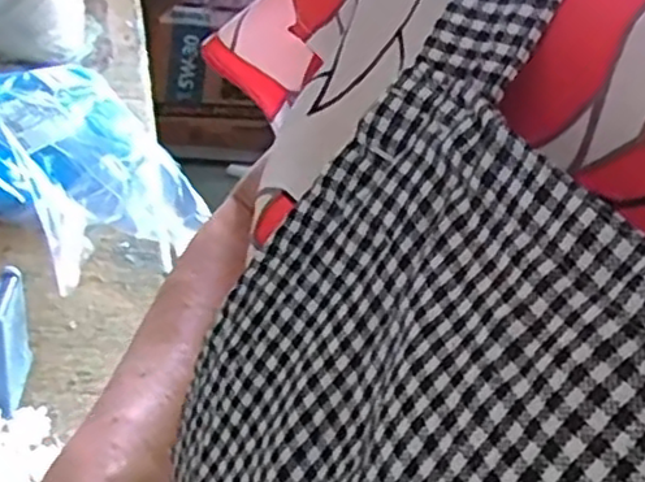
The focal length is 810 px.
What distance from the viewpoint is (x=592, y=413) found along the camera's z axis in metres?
0.11

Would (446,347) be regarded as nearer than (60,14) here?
Yes

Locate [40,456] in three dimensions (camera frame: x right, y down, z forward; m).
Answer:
(-0.190, 0.146, 0.542)

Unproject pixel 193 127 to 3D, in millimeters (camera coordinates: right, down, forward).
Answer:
(-344, -300, 2143)

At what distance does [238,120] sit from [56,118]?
4.918 ft

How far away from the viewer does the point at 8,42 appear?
0.93 m

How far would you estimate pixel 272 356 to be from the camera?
17.3 cm

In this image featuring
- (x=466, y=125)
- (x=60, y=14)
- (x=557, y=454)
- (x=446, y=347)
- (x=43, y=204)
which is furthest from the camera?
(x=60, y=14)

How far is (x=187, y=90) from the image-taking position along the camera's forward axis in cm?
206.2

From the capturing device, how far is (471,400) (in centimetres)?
12.5

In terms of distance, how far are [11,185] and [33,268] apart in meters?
0.07

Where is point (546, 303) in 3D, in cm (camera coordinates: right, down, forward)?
(3.5, 1.0, 12.6)

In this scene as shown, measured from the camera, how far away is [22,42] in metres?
0.94

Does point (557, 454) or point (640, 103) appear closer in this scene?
point (557, 454)

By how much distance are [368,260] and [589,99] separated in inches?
2.04

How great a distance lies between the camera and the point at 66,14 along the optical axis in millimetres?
969

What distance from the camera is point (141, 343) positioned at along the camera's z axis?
331mm

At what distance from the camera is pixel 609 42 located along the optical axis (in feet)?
0.49

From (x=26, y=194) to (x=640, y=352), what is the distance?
658mm

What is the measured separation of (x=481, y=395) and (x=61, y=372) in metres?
0.55

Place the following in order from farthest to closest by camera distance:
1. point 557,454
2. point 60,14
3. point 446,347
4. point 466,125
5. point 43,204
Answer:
1. point 60,14
2. point 43,204
3. point 466,125
4. point 446,347
5. point 557,454

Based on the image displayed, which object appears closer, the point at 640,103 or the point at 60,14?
the point at 640,103

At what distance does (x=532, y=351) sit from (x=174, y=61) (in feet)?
6.46
